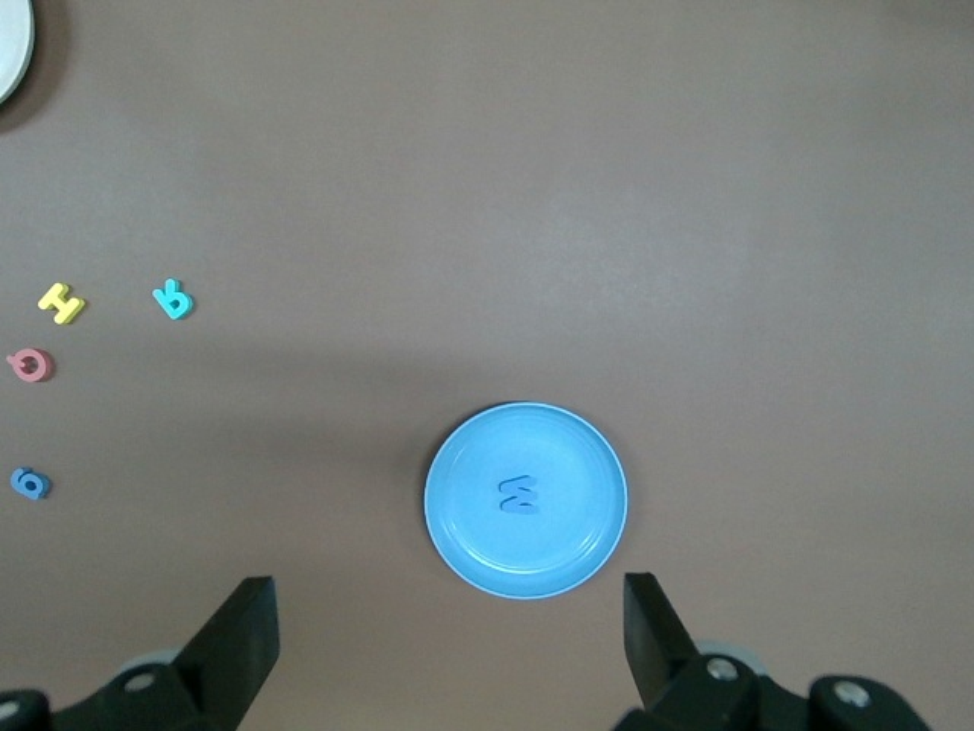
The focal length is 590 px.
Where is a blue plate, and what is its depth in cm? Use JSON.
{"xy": [525, 483], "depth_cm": 58.8}
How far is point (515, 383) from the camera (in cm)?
58.4
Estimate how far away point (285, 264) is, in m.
0.572
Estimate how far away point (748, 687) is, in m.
0.099
